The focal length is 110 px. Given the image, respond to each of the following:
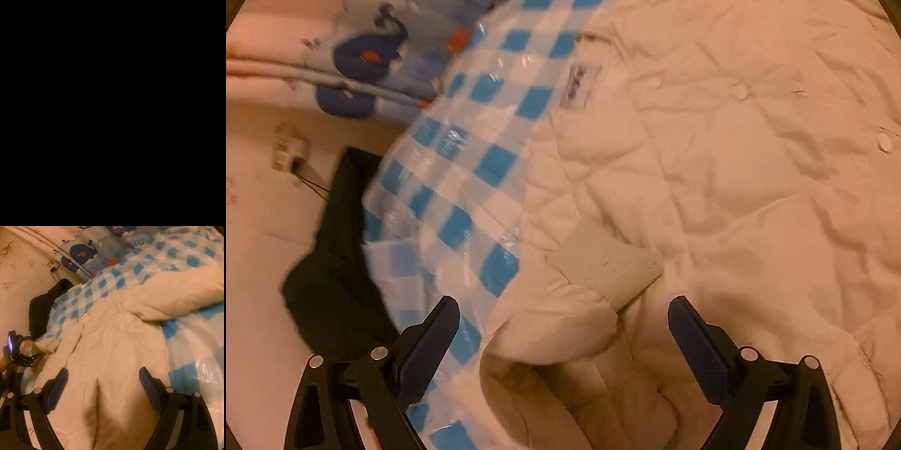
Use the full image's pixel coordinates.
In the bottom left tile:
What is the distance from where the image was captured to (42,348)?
1.383 feet

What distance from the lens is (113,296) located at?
15.17 inches

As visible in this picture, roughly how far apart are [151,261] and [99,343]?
14.52 inches

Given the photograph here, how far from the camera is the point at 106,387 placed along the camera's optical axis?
15.8cm

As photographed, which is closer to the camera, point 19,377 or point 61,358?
point 61,358

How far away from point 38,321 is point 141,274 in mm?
838

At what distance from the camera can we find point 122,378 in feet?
0.510

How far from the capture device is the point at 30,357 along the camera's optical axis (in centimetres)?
34.8

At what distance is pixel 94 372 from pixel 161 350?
13.1 centimetres

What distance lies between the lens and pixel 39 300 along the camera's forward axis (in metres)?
0.766

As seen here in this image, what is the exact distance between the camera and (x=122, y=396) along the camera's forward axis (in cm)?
13.0

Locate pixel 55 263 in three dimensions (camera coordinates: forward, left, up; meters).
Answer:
(0.810, 0.584, 0.821)

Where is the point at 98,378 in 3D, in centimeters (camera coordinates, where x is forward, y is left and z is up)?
(18.3, 2.5, -7.3)

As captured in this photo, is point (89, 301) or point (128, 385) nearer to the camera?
point (128, 385)

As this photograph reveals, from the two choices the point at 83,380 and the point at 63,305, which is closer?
the point at 83,380

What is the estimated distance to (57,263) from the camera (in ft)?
2.669

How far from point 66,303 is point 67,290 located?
0.177 metres
